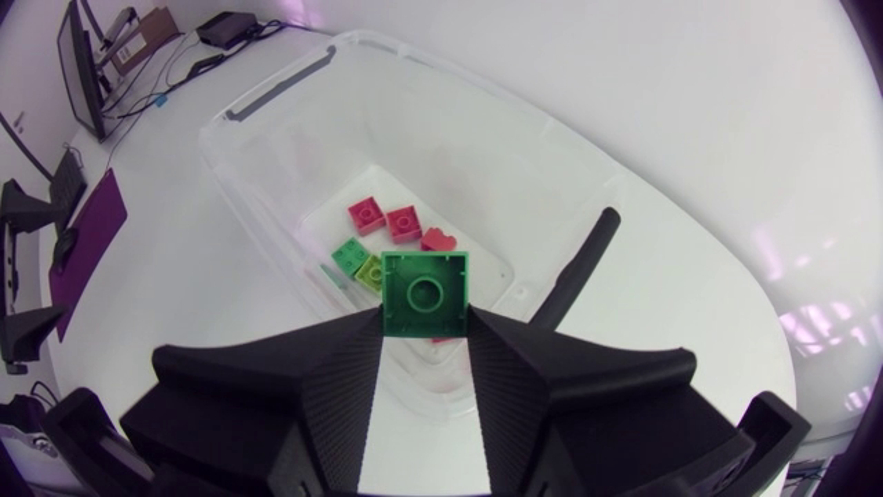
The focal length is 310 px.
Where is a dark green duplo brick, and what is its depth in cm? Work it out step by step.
Position in the image: (424, 275)
Edge pixels: (424, 251), (424, 337)
Size in the image = 337 - 251 = 86 px
Actual size ~ 3.1 cm
Depth = focal length * actual size / size in the image = 310 * 3.1 / 86 = 11.2 cm
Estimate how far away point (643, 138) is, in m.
0.36
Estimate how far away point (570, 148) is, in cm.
19.0
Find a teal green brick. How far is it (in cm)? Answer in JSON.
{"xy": [351, 256], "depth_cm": 31.5}
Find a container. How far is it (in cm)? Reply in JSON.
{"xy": [373, 122], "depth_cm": 34.2}
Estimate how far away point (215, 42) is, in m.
0.60
